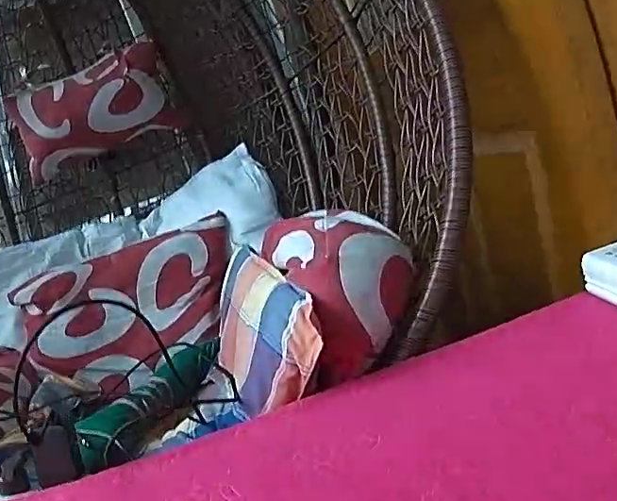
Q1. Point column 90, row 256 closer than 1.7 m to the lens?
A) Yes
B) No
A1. A

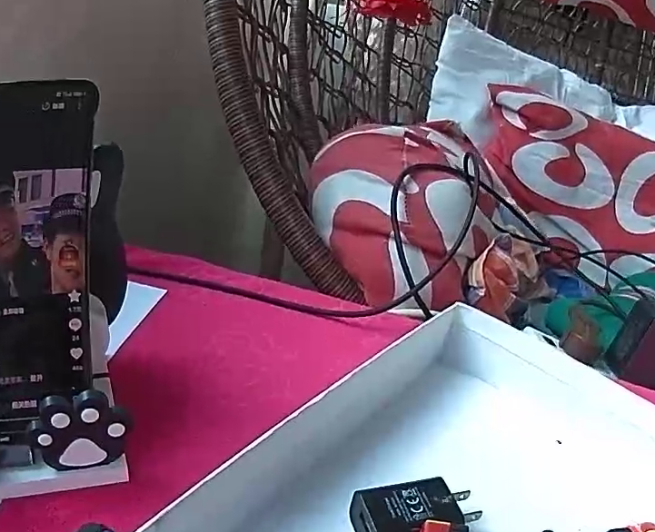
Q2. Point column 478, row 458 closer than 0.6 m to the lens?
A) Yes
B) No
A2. A

